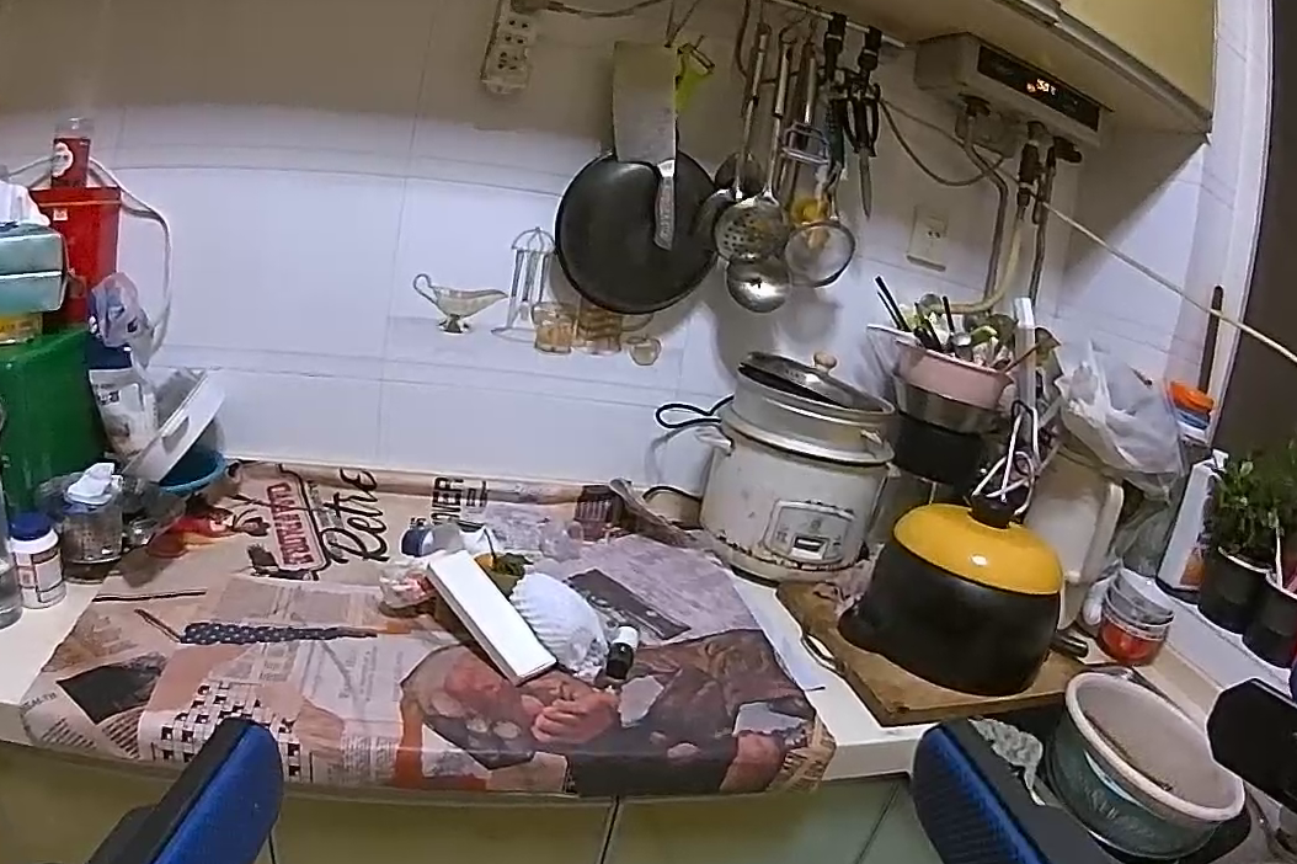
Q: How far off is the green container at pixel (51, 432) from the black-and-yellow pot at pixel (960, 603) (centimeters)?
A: 104.6 centimeters
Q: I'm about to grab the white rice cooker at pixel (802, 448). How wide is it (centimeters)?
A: 23.7 centimeters
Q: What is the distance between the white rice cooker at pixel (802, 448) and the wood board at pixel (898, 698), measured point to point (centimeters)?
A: 33.2 centimeters
